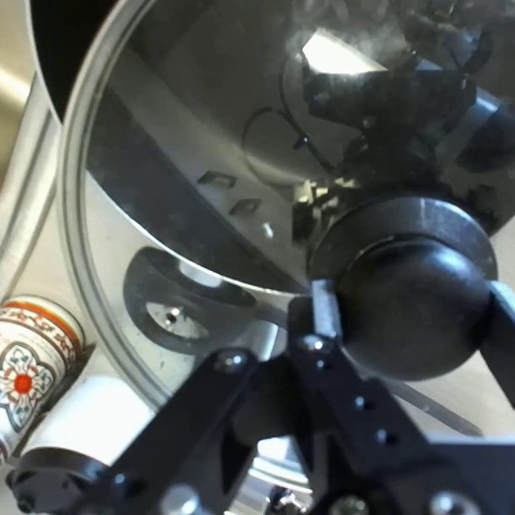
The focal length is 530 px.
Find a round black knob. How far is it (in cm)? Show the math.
Location: (411, 289)
Opposite edges: (406, 239), (423, 379)
Size in the image = sqrt((423 - 406)^2 + (379 - 239)^2) = 141 px
Actual size ≈ 4.3 cm
Depth = focal length * actual size / size in the image = 530 * 4.3 / 141 = 16.2 cm
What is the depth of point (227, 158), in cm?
21.0
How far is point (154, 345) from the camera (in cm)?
23.6
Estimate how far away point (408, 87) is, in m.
0.192
